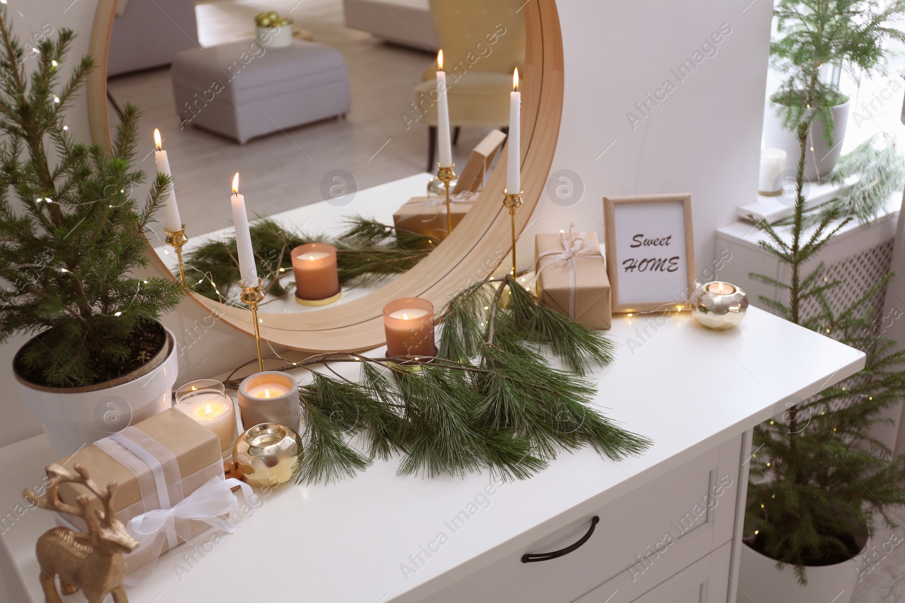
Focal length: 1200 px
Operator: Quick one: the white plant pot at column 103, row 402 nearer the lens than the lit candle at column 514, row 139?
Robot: yes
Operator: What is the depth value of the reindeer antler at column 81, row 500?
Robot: roughly 4.5 ft
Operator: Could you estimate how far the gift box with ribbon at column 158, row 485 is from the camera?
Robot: roughly 4.9 ft
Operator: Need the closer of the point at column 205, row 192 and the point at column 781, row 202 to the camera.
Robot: the point at column 205, row 192
